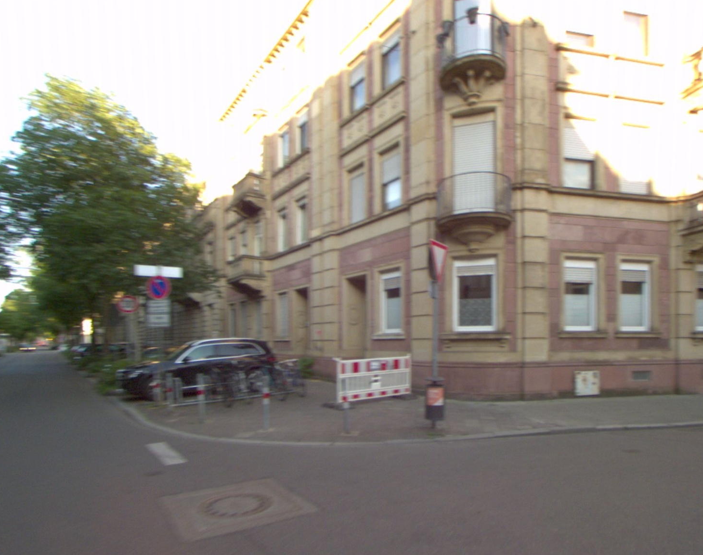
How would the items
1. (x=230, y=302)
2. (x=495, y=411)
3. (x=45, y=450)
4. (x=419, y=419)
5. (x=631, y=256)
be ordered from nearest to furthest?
(x=45, y=450)
(x=419, y=419)
(x=495, y=411)
(x=631, y=256)
(x=230, y=302)

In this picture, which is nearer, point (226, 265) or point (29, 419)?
point (29, 419)

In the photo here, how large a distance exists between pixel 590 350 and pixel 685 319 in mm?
2888

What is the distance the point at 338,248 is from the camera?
15.1m

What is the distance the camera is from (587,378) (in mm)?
10424

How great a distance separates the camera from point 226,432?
26.2ft

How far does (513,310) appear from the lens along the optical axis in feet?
34.3

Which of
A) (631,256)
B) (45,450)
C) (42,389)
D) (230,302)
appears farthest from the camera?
(230,302)

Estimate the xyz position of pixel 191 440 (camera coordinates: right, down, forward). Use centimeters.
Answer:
(-288, 293, 761)

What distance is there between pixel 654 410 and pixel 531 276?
4191mm

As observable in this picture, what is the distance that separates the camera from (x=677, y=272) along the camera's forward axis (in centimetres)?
1143

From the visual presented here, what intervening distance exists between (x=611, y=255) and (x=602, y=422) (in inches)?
182

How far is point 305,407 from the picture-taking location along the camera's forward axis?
10350 millimetres

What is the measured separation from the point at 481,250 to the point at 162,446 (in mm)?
7949

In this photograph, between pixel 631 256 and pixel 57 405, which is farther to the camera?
pixel 57 405

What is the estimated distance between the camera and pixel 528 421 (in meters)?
8.46

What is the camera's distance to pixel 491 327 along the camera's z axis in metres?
10.6

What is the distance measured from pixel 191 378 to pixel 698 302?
1486cm

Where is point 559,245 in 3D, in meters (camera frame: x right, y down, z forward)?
(5.09, -0.73, 10.86)

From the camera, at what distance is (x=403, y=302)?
39.7ft

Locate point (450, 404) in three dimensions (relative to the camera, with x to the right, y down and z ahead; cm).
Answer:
(240, 306, 1018)

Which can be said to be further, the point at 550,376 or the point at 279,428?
the point at 550,376

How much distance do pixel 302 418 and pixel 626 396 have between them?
26.6 ft
